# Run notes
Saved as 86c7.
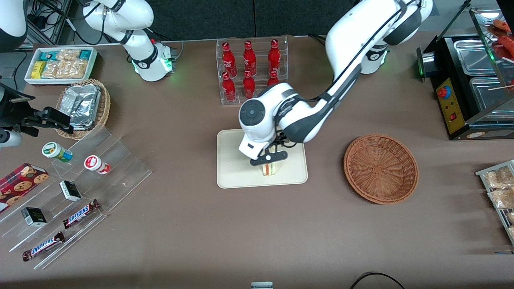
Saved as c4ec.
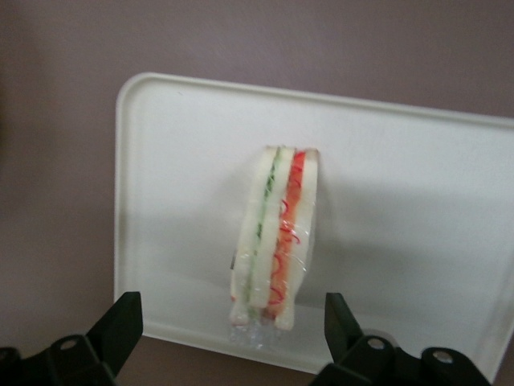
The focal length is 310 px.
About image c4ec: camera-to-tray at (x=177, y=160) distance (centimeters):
29.2
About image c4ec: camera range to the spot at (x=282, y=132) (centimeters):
27.1
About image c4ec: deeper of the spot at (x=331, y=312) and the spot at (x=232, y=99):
spot at (x=232, y=99)
